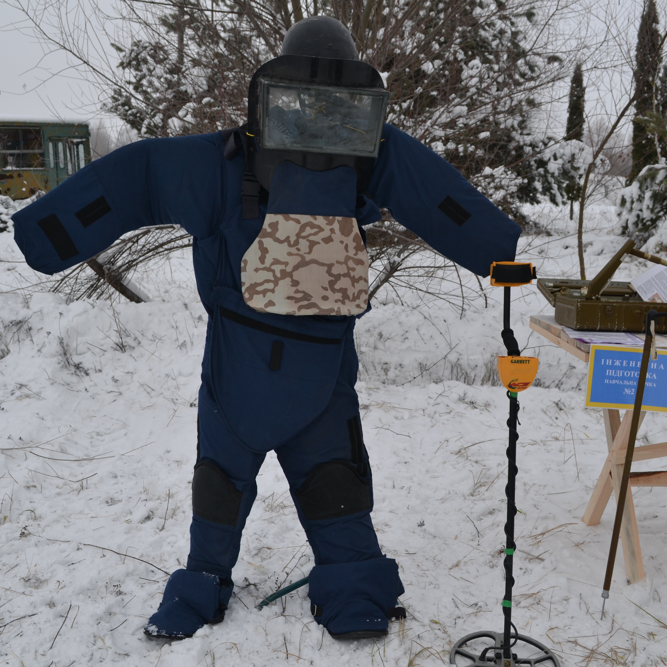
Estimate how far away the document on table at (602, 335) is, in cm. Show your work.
Opposite edges: (567, 334), (643, 341)
Real size ≈ 26.5 cm
Size in pixels = √((643 − 567)² + (341 − 334)²) = 76 px
Focal length ≈ 610 px
Distance from the camera = focal length × real size ÷ size in pixels = 610 × 26.5 ÷ 76 = 212.7 cm
